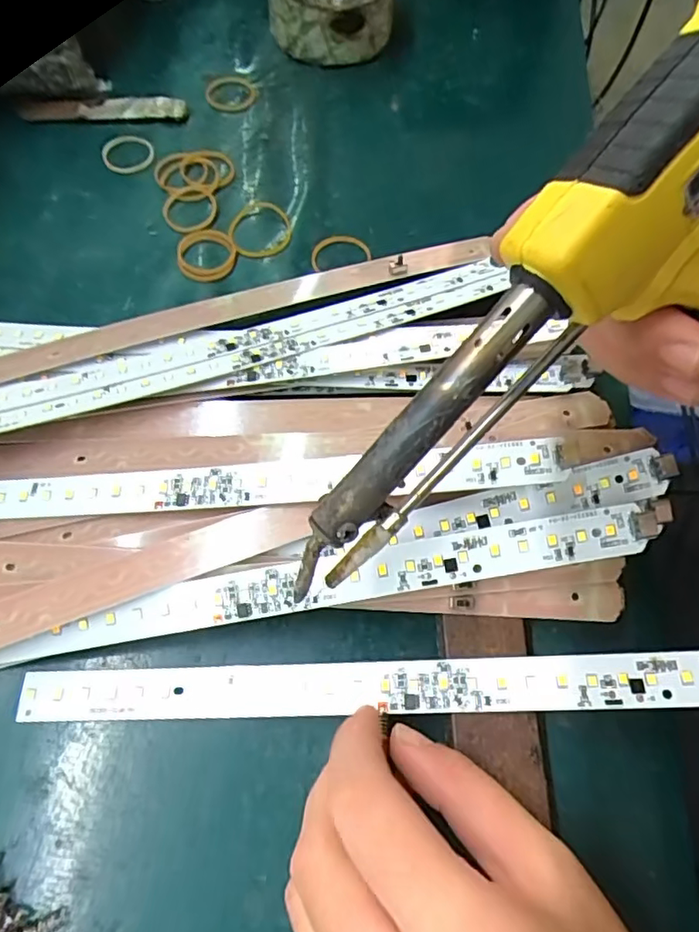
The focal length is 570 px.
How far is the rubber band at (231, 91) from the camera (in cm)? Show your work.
Opposite edges: (204, 92), (259, 92)
Real span ≈ 3.5 cm
Span in the image = 259 - 204 = 55 px
Distance from the camera = focal length · real span / span in the image = 570 · 3.5 / 55 = 36.3 cm
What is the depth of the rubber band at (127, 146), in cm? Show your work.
Opposite edges: (100, 155), (155, 155)
Real span ≈ 3.2 cm
Span in the image = 155 - 100 = 55 px
Distance from the camera = focal length · real span / span in the image = 570 · 3.2 / 55 = 33.2 cm
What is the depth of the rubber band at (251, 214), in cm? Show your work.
Opposite edges: (227, 231), (293, 231)
Real span ≈ 3.6 cm
Span in the image = 293 - 227 = 66 px
Distance from the camera = focal length · real span / span in the image = 570 · 3.6 / 66 = 31.1 cm
